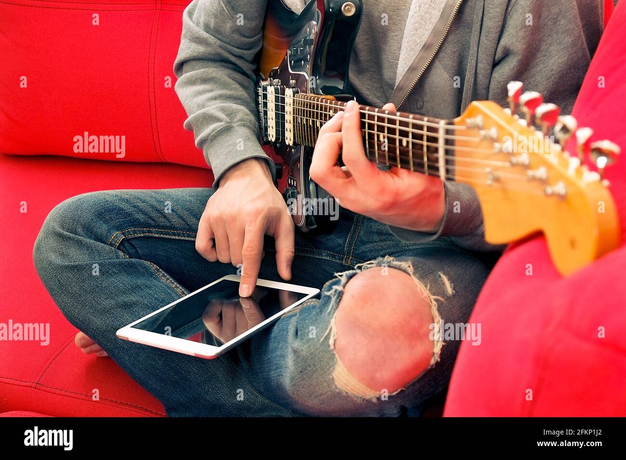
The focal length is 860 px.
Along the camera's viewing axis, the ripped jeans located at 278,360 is 87.8 cm out.
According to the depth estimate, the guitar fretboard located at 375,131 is 79.5 cm from the camera.
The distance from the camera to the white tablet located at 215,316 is 93.6 cm.
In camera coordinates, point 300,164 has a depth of 104.7 cm.
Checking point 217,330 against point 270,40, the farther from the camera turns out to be point 270,40.
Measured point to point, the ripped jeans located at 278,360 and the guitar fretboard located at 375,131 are 25.7 cm apart.
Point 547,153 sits 63.9 cm from the camera.
